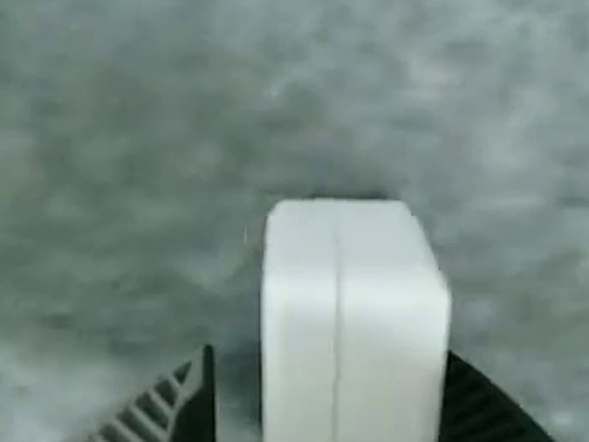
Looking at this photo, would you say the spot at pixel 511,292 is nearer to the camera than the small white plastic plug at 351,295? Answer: No.
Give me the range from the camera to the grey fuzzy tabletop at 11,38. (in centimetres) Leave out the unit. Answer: 10.7
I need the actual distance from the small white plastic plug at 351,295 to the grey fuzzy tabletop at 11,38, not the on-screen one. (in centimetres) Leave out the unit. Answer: 5.8
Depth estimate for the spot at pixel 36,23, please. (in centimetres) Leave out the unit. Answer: 10.6
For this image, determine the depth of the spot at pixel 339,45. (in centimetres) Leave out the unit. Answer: 10.9
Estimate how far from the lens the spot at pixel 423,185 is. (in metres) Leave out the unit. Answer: 0.120
